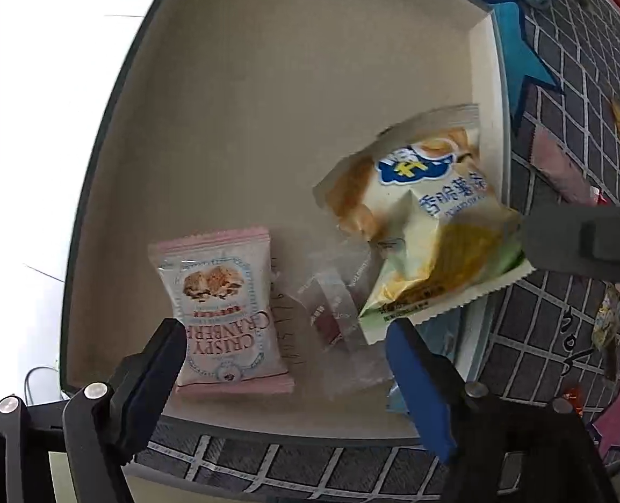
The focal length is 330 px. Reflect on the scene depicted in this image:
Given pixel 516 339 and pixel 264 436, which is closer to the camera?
pixel 264 436

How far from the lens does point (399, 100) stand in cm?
17.4

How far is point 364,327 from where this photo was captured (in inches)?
5.44

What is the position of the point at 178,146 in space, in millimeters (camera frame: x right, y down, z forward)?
(-65, -52, 148)

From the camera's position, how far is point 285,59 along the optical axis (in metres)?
0.161

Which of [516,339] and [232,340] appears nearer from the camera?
[232,340]

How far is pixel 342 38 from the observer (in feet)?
0.551

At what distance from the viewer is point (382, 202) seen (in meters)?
0.141

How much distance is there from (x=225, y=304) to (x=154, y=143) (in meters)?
0.088

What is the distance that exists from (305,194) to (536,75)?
245 millimetres

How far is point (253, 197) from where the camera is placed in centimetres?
15.6

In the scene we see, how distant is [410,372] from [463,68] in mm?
201

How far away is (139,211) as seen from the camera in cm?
14.4

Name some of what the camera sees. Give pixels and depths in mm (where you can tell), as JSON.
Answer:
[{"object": "shallow box", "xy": [294, 49], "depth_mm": 162}, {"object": "yellow-green chip bag", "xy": [433, 221], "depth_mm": 122}, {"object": "pink cranberry crisp packet", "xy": [224, 312], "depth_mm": 140}, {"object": "clear wrapped snack", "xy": [337, 307]}]

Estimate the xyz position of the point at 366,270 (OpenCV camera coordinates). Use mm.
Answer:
(26, 9, 152)

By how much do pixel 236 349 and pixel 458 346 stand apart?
12.1 centimetres

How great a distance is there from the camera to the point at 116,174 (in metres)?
0.140
